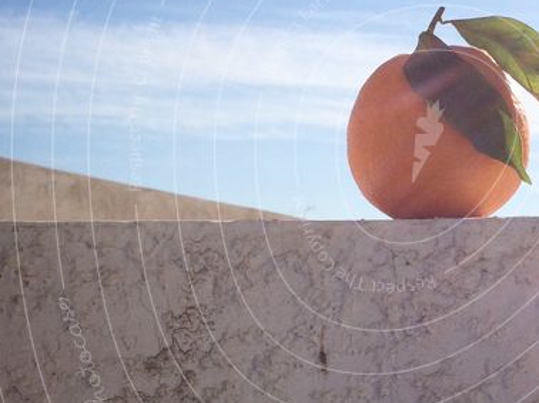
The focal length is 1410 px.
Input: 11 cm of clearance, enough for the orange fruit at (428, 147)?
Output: Yep
